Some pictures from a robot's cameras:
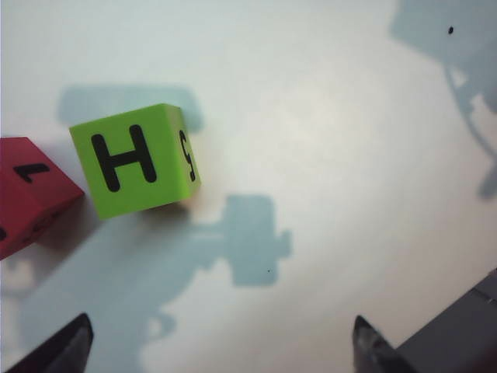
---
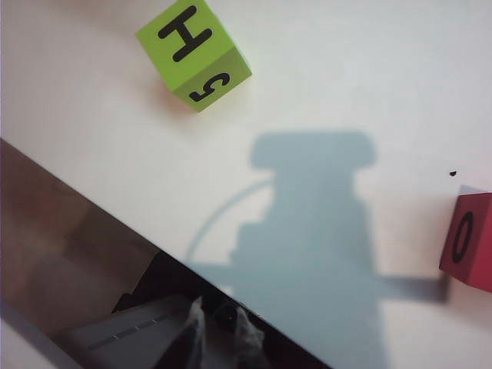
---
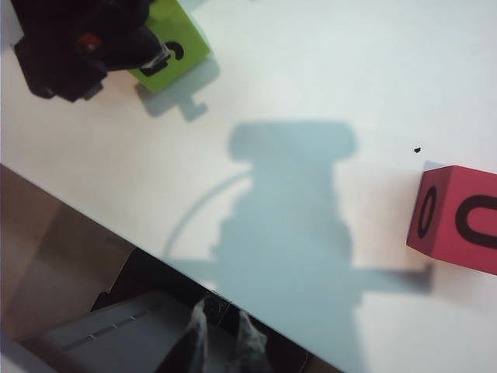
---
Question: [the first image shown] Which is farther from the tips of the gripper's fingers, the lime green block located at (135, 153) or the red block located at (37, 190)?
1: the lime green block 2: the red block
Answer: 2

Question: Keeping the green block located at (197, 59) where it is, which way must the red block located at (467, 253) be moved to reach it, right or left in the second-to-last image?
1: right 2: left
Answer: 2

